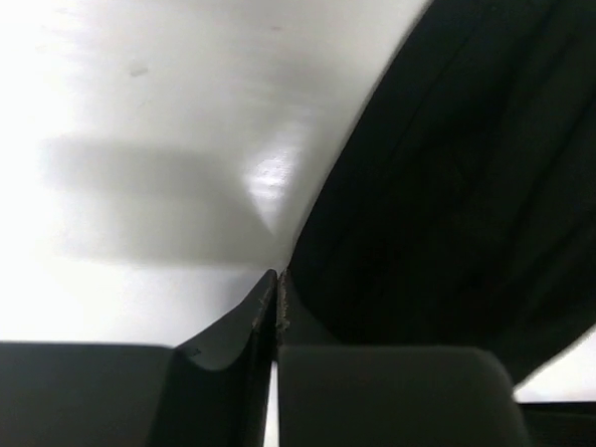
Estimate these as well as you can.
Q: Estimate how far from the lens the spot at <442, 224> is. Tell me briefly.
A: Roughly 15.1 centimeters from the viewpoint.
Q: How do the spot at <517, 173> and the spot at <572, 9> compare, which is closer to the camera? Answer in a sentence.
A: The spot at <572, 9> is closest.
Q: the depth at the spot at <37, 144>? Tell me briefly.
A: Maybe 10.3 centimeters.
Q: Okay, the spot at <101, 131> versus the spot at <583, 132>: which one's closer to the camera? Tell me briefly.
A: The spot at <101, 131>, by the look of it.
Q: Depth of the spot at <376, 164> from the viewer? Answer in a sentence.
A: The camera is 13.6 centimeters from the spot at <376, 164>.
